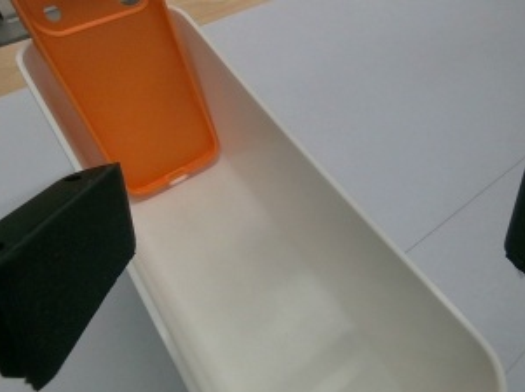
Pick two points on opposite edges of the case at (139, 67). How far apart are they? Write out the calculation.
True span ≈ 7.6 cm
Edges: (71, 104), (182, 45)
Span in pixels = sqrt((182 - 71)^2 + (104 - 45)^2) = 126 px
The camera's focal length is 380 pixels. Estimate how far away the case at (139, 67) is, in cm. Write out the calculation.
Distance from the camera = focal length * true span / span in pixels = 380 * 7.6 / 126 = 22.9 cm
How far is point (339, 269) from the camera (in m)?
0.21
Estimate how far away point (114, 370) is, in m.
0.21
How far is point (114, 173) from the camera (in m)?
0.08
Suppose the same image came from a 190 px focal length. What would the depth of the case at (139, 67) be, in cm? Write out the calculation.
Distance from the camera = focal length * true span / span in pixels = 190 * 7.6 / 126 = 11.5 cm
